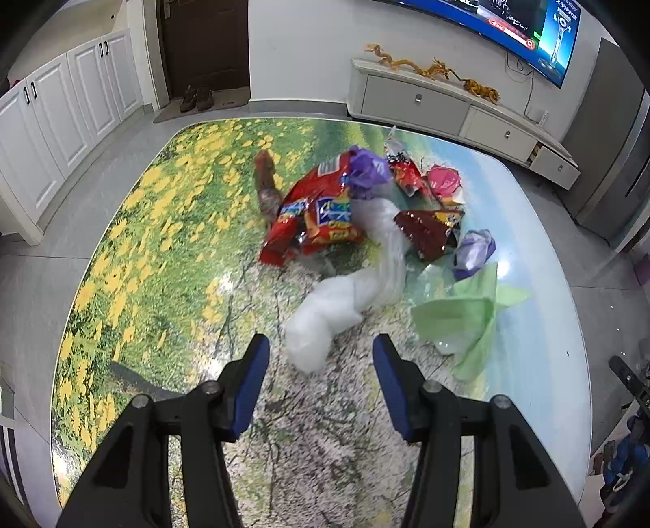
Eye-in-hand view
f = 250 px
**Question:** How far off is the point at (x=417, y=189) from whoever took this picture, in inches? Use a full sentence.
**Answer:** The point at (x=417, y=189) sits 8.7 in from the camera.

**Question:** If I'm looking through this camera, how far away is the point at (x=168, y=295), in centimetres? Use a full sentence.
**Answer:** Seen from the camera, the point at (x=168, y=295) lies at a depth of 17.3 cm.

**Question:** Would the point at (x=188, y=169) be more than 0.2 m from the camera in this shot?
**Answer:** yep

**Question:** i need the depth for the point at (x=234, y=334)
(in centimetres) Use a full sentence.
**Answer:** From the lens, the point at (x=234, y=334) is about 16.3 cm away.

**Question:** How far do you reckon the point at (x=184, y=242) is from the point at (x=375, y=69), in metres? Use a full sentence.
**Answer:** The segment joining the point at (x=184, y=242) and the point at (x=375, y=69) has a length of 1.203 m.

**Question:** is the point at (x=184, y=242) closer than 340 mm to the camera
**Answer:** yep

